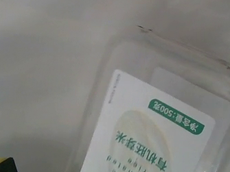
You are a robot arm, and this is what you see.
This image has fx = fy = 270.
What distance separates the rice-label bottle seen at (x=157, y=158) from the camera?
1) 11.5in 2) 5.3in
2
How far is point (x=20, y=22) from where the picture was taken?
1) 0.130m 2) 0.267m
2
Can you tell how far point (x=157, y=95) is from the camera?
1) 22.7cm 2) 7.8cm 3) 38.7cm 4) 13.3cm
4
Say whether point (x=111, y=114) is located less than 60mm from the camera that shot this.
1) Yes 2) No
2
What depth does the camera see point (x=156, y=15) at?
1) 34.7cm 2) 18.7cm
2
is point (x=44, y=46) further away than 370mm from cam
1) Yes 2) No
2
